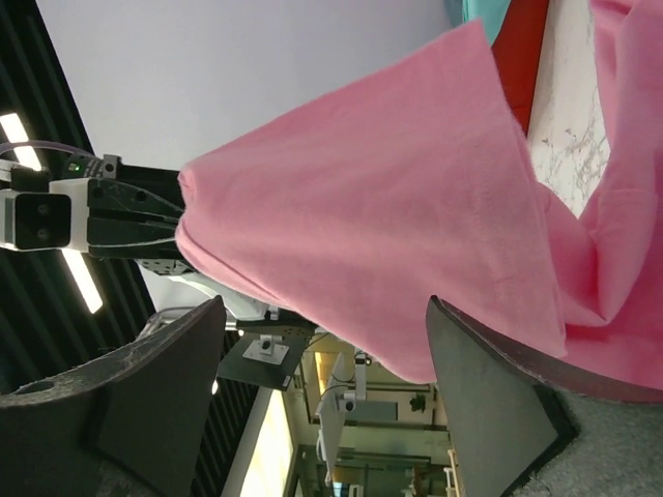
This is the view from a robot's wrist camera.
[request] The surface at (80, 353) — depth? [cm] No need to be exact. Write numbers in words.
[reply] Two hundred thirty-one centimetres
[request] What's the distance between the surface at (246, 372) and the surface at (80, 353)? [cm] No need to be exact. Write numbers in words.
[reply] One hundred seventy-one centimetres
[request] Determine the distance from the surface at (99, 181) to the surface at (545, 429). [cm] No need to be exact. Write numbers in words.
[reply] Thirty-one centimetres
[request] Estimate how far the surface at (458, 449) lies from the surface at (274, 164) in the physical scene. [cm] No need to be exact. Write numbers in words.
[reply] Fifteen centimetres
[request] Could you check which is nearer to the camera, the surface at (545, 429) or the surface at (363, 28)?
[reply] The surface at (545, 429)
[request] Depth estimate for the surface at (274, 164), please. [cm] No need to be exact. Write numbers in words.
[reply] Twenty centimetres
[request] I'd like the distance from the camera to the surface at (458, 449). [cm] No need to be exact. Write numbers in words.
[reply] Eleven centimetres
